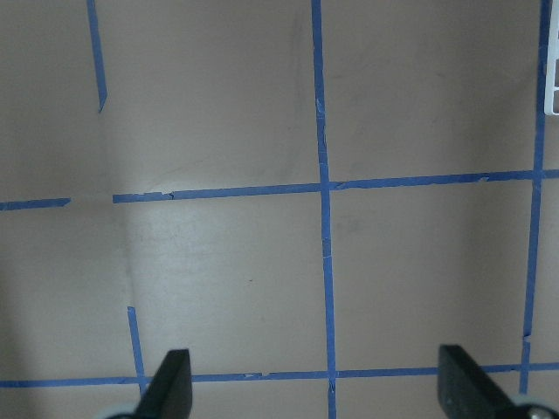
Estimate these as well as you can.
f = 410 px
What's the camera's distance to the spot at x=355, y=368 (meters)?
0.511 m.
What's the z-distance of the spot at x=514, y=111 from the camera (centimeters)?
44.2 cm.
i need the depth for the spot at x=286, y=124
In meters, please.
0.456 m.
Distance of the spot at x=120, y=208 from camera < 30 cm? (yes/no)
No.
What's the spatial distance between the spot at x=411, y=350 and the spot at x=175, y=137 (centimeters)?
38.4 cm.
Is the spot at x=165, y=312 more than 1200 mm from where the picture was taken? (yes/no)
No.
